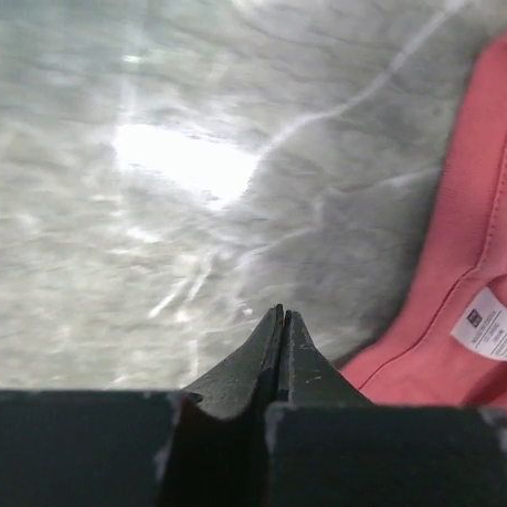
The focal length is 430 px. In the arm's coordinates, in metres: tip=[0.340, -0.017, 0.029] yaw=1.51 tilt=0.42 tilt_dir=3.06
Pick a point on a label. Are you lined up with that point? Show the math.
Label: at (504, 326)
Where the gripper would land: (288, 292)
Offset right in the picture ≈ 0.079 m
Offset up in the picture ≈ -0.006 m
Picture right, in the arm's axes = (cos(yaw), sin(yaw)) = (cos(1.51), sin(1.51)) = (0.061, 0.998)
Picture up, in the arm's axes = (-sin(yaw), cos(yaw)) = (-0.998, 0.061)
Move = offset right * picture right + offset up * picture up = 0.079 * (0.061, 0.998) + (-0.006) * (-0.998, 0.061) = (0.011, 0.078) m
New position = tip + move = (0.340, -0.017) + (0.011, 0.078) = (0.351, 0.061) m
Length of the move = sqrt(0.011^2 + 0.078^2) = 0.079 m
Lined up (within 0.02 m)? 0.079 >= 0.02, so no
